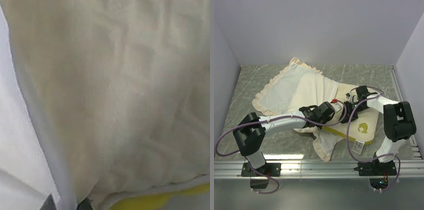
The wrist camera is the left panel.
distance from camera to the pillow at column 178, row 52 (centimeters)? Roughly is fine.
Approx. 15 cm
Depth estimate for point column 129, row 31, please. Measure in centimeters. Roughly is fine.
Approx. 15 cm
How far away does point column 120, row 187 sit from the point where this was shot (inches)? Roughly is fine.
Approx. 6 in
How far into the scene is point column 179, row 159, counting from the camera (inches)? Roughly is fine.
Approx. 6 in
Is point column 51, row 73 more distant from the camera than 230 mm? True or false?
False
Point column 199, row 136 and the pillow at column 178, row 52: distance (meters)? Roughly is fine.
Approx. 0.03 m
